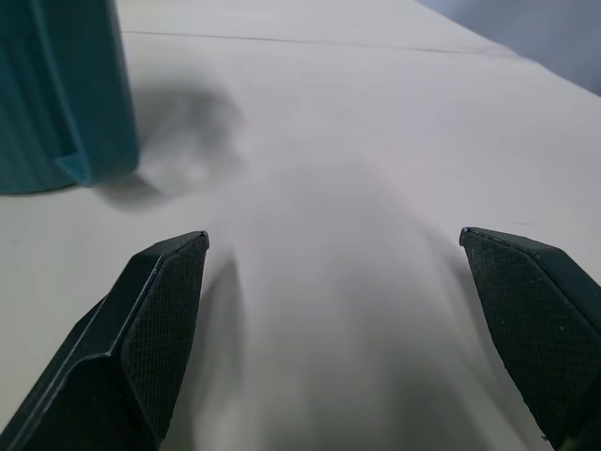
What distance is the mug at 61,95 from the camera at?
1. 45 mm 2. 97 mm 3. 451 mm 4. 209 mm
2
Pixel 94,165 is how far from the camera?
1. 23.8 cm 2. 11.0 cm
2
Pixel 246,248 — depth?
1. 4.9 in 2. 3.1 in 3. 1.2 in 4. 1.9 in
1
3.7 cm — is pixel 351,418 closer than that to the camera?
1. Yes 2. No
2
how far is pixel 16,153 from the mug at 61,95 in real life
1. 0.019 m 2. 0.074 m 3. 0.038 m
3
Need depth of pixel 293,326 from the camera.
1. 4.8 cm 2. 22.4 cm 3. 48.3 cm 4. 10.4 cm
4
